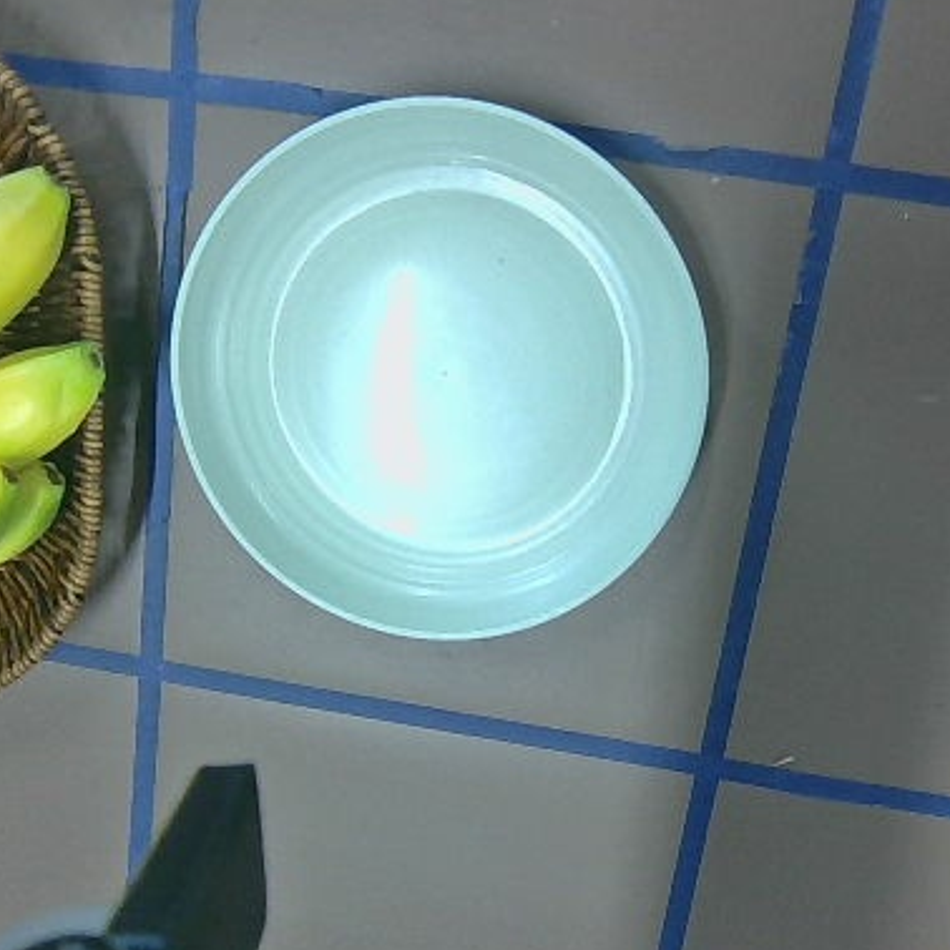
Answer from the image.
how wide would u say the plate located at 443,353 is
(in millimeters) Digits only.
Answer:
196
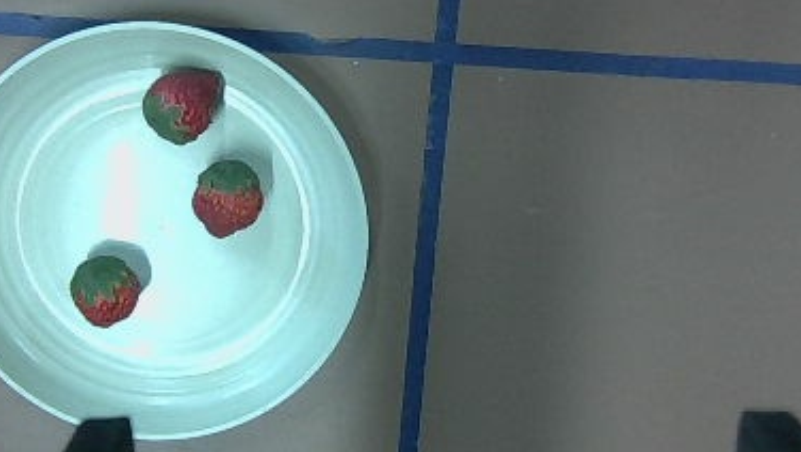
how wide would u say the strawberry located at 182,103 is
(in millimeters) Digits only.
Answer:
37
